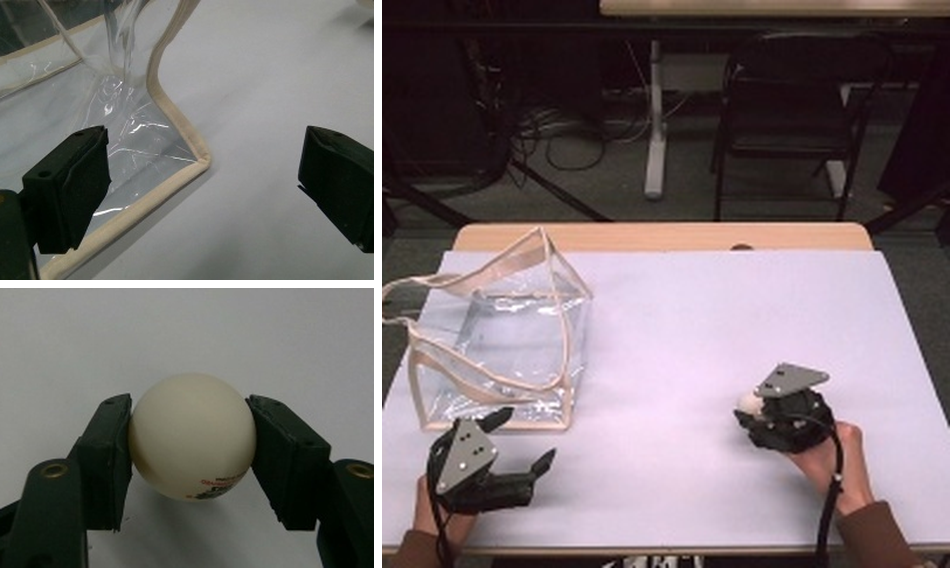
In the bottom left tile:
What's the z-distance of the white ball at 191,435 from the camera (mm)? 74 millimetres
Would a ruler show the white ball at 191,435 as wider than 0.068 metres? no
